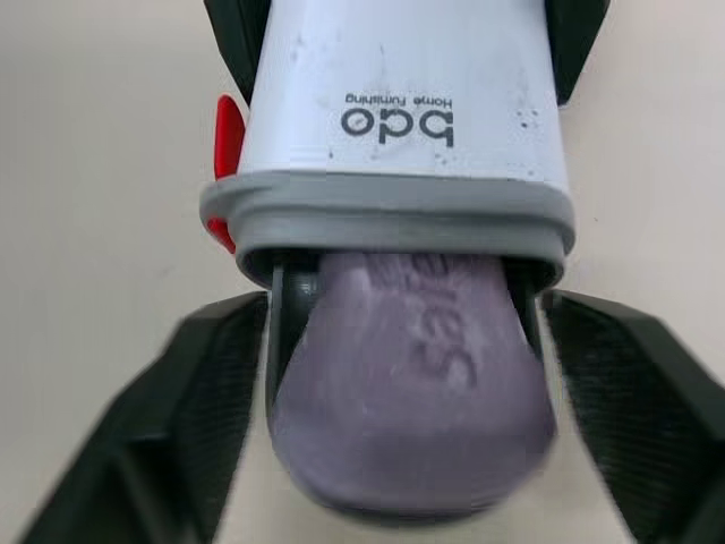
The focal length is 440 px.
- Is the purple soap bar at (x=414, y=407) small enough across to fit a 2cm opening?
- no
